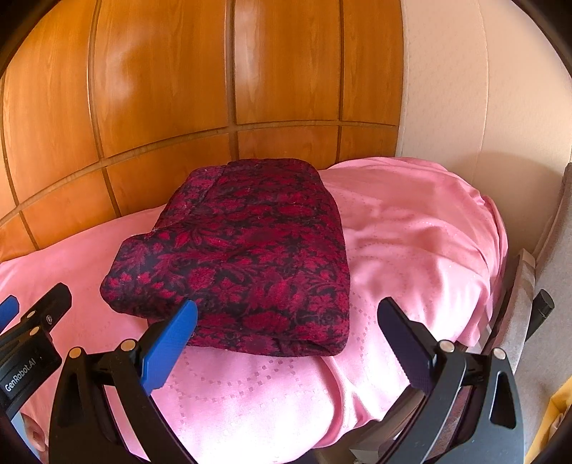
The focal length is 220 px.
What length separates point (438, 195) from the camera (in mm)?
491

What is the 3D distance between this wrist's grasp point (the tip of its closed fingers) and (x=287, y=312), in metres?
0.024

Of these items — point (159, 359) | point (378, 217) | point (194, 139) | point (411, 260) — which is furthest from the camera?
point (194, 139)

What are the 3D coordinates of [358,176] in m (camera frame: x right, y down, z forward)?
(0.213, -0.187, 0.615)

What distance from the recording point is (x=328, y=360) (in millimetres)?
187

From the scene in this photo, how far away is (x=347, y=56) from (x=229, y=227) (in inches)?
33.41

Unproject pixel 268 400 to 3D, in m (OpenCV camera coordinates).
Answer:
(-0.017, 0.149, 0.165)

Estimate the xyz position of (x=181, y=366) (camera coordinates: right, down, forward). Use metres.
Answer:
(-0.109, 0.131, 0.183)

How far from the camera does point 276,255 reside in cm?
16.2

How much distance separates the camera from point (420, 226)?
1.248ft

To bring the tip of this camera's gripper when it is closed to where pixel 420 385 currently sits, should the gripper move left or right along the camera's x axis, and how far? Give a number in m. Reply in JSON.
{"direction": "right", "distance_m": 0.050}

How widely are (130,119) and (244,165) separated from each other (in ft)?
1.416

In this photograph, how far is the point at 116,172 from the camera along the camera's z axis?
18.03 inches

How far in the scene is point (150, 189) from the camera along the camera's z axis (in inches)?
21.42

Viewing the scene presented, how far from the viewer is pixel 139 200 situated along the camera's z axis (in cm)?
53.9

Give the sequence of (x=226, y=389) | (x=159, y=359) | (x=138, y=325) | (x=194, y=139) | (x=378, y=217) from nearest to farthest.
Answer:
(x=159, y=359) → (x=226, y=389) → (x=138, y=325) → (x=378, y=217) → (x=194, y=139)

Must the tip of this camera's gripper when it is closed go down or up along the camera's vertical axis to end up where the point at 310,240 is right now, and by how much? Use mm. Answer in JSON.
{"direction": "up", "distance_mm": 36}

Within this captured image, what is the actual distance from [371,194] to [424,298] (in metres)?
0.313

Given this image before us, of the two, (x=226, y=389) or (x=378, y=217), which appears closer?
(x=226, y=389)

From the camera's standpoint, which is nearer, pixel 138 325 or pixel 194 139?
pixel 138 325

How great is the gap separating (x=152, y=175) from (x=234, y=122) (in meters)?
0.284

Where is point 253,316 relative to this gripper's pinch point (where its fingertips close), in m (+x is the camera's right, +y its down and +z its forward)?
(-0.024, 0.015, 0.013)

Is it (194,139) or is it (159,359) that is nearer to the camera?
(159,359)

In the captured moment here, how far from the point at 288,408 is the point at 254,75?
733 mm

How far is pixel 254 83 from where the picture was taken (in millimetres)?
528

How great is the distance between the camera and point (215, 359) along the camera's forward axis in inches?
7.65

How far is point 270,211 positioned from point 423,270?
248 millimetres
